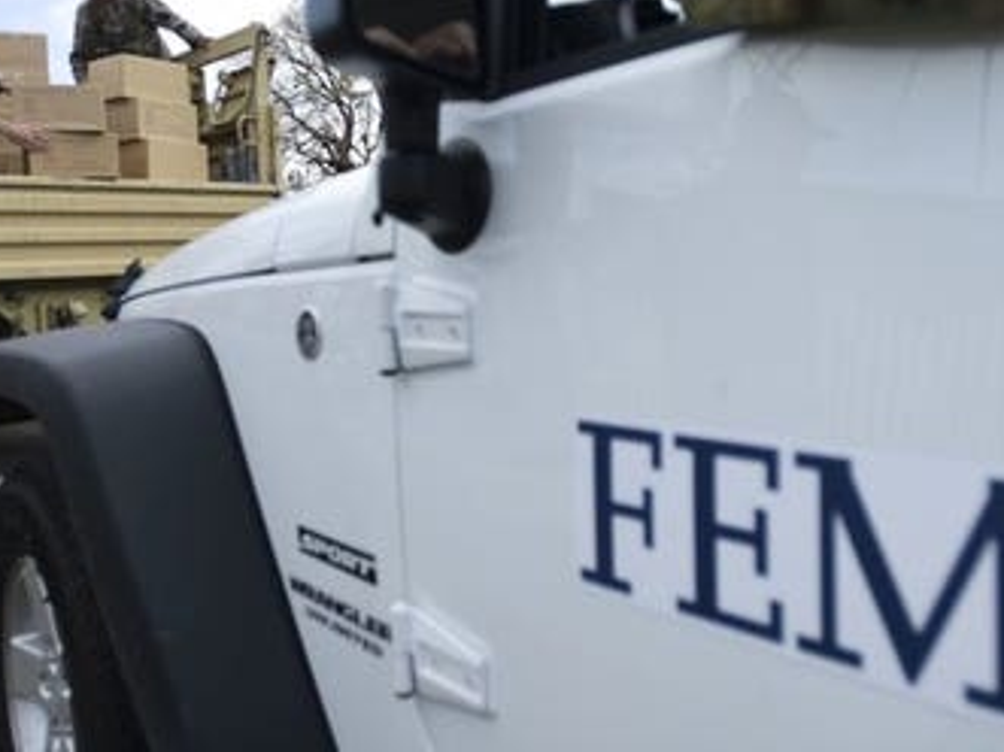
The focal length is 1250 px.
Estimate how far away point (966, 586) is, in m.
1.412
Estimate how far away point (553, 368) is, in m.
1.734
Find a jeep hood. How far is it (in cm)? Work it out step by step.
Pixel: (283, 238)
Opposite edges: (131, 286), (389, 222)
Span in the image = √((389 - 131)² + (286 - 222)²) = 266 px
True span ≈ 47.2 cm
Depth = focal length · true span / span in the image = 1250 · 47.2 / 266 = 221.8 cm
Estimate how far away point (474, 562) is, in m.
1.859
